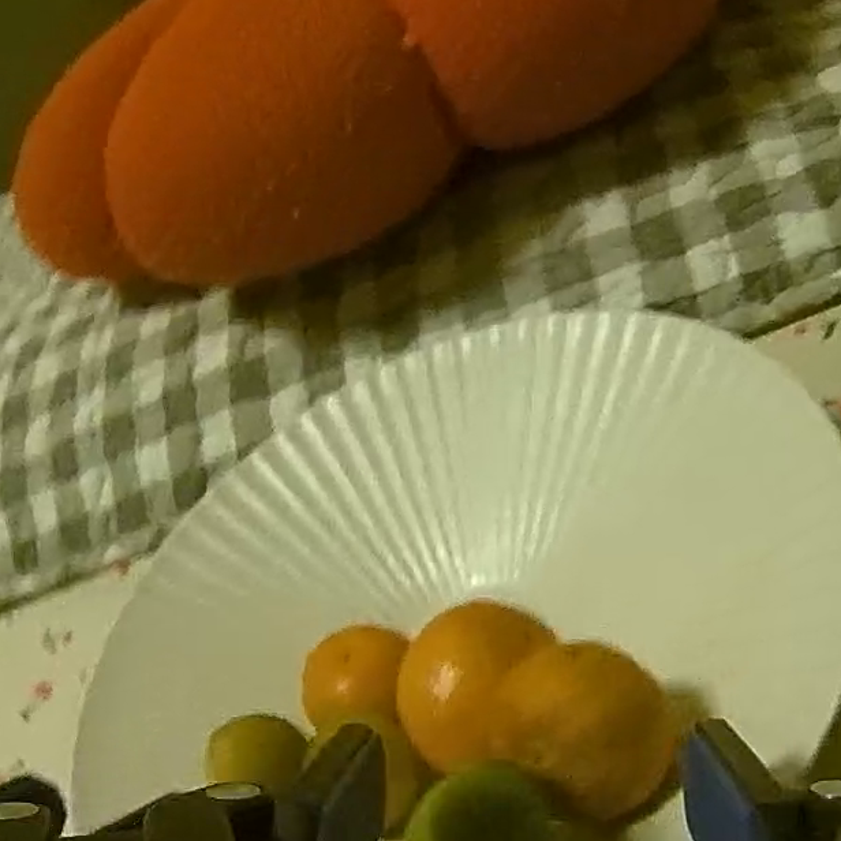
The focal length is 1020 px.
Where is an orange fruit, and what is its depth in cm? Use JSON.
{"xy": [468, 645], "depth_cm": 22.4}
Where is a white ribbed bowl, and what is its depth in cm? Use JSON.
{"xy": [636, 478], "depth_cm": 26.8}
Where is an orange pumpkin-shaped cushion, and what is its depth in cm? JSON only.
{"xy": [279, 127], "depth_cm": 30.4}
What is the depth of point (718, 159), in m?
0.326
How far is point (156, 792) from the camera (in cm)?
24.8
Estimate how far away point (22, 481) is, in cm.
39.1
